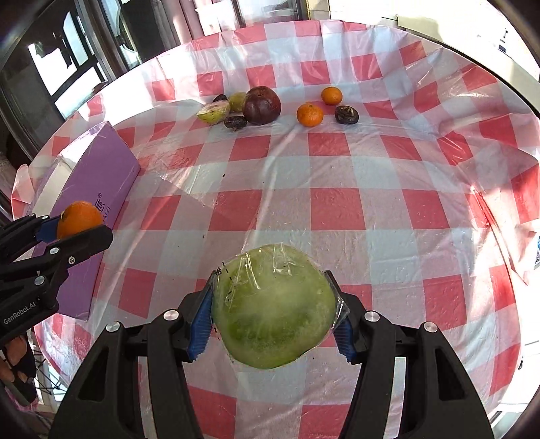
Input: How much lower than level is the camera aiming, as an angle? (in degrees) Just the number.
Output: 57
